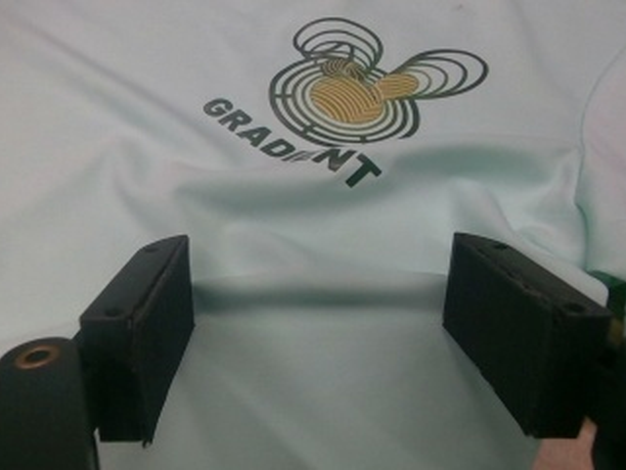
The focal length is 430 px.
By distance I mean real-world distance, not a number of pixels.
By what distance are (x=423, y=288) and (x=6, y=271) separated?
10.5cm

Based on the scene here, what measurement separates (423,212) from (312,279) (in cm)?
4.8

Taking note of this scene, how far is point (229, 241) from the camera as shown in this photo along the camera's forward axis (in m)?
0.113

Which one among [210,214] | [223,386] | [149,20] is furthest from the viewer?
[149,20]

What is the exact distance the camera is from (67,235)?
0.111 m

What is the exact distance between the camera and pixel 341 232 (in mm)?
123

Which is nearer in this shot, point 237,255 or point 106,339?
point 106,339

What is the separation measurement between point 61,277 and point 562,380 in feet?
0.354

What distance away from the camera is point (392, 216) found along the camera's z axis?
129 mm

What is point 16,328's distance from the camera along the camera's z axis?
91 mm

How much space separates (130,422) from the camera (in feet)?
0.207

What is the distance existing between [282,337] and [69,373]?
0.158 feet

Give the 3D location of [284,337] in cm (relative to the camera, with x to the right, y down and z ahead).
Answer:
(-0.7, 2.3, 9.6)

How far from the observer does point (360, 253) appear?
0.386ft

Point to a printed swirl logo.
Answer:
(349,93)

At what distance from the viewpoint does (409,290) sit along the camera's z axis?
0.346ft

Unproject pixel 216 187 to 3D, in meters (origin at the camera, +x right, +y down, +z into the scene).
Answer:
(-0.028, -0.014, 0.121)

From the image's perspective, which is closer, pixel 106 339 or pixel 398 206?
pixel 106 339
